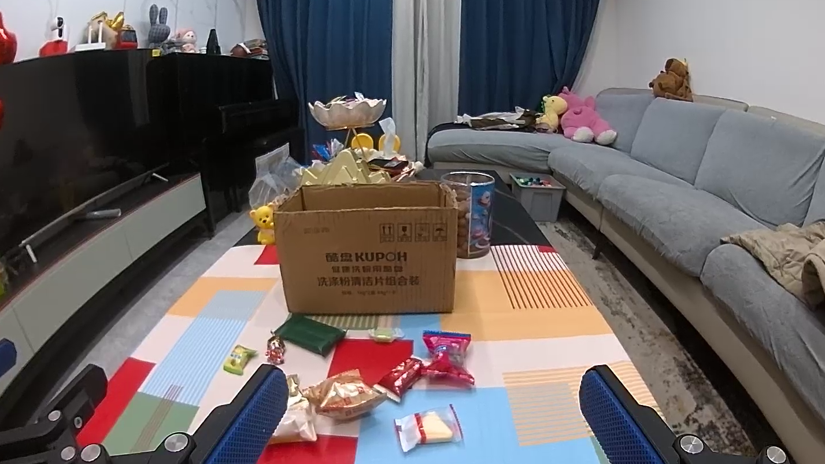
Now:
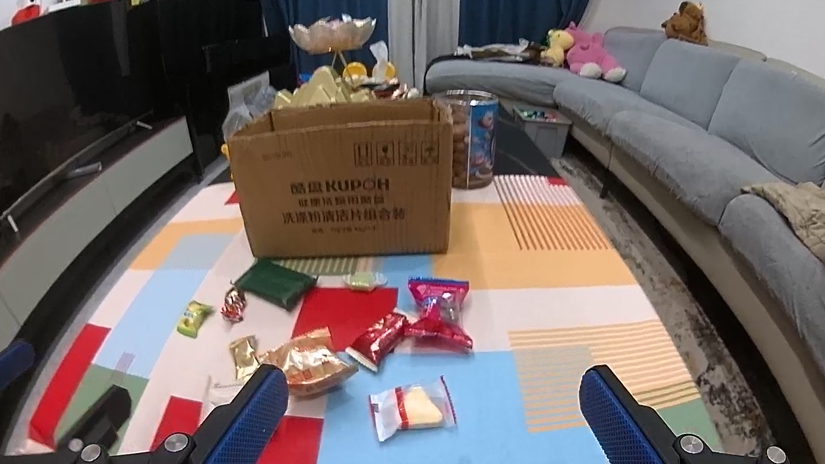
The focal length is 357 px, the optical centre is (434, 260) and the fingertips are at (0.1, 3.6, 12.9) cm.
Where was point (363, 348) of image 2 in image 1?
[388, 384]
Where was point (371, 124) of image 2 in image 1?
[394, 209]
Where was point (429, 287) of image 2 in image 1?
[440, 338]
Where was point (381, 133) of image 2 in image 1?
[402, 216]
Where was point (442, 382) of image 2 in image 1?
[451, 409]
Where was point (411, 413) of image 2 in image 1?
[427, 431]
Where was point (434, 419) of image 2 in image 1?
[446, 435]
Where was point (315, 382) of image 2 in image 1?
[353, 407]
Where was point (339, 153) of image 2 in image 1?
[367, 230]
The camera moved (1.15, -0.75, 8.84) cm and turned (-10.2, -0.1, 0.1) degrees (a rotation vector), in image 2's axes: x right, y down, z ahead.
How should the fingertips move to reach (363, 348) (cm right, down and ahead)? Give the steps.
Same point in image 1: (388, 384)
Lens distortion: too large to triangulate
Depth ~ 28.1 cm
Right of the camera ~ -5.7 cm
Down from the camera ~ 7.2 cm
From the fingertips = (right, down, depth) - fingertips = (-5.7, 7.2, 28.1) - (0.1, 3.6, 12.9) = (-5.8, 3.6, 15.2) cm
Would the fingertips close on that exact spot? no
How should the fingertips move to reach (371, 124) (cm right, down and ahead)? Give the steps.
Same point in image 1: (394, 209)
Lens distortion: too large to triangulate
Depth ~ 30.9 cm
Right of the camera ~ -5.8 cm
Down from the camera ~ -12.5 cm
From the fingertips = (right, down, depth) - fingertips = (-5.8, -12.5, 30.9) - (0.1, 3.6, 12.9) = (-5.9, -16.1, 18.0) cm
Would the fingertips close on that exact spot? no
